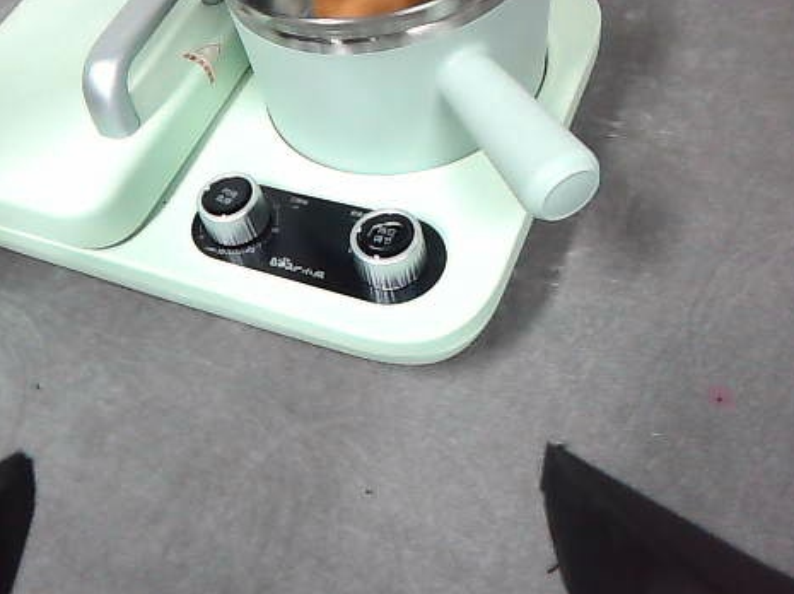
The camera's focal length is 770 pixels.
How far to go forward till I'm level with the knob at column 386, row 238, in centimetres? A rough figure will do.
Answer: 23 centimetres.
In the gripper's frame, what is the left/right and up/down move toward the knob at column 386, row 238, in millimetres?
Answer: 46 millimetres to the right, 32 millimetres down.
